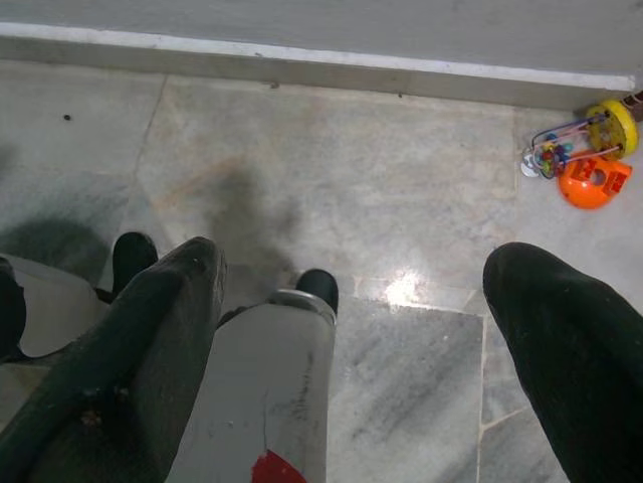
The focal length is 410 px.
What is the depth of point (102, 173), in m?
0.656
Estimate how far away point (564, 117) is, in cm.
63.4
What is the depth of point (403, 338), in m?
0.630
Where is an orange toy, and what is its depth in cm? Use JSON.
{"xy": [593, 180], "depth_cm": 60.9}
